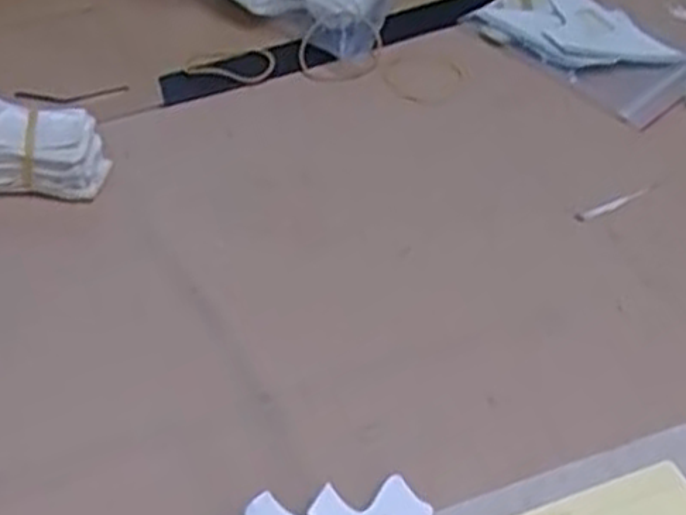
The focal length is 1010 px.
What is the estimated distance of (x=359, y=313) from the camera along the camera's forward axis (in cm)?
45.7

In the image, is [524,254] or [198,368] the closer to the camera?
[198,368]

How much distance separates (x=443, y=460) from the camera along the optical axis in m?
0.405

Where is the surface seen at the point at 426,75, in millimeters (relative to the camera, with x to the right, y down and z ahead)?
(47, -103, 579)

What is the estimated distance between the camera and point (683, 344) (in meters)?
0.451

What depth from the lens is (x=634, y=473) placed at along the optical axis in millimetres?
405

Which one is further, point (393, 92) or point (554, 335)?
point (393, 92)

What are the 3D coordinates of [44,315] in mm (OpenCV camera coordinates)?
(-139, 27, 464)

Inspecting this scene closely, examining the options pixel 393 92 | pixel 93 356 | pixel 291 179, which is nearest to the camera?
pixel 93 356

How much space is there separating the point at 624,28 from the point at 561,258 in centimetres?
18.5

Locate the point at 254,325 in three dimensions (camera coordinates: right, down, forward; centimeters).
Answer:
(-4.0, 3.0, 45.3)

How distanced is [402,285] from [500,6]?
22.3cm

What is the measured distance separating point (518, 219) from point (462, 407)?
117 mm

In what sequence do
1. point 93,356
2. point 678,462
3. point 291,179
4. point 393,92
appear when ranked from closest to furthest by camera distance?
point 678,462
point 93,356
point 291,179
point 393,92

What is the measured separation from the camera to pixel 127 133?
1.773ft

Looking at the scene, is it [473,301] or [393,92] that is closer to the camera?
[473,301]

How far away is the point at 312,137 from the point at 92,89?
0.133 meters

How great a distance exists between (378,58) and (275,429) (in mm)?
257

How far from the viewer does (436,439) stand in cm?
41.2

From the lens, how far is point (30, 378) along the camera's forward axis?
1.454ft

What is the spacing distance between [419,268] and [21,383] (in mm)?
188

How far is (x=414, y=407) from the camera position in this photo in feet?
1.393

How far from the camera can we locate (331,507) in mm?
370
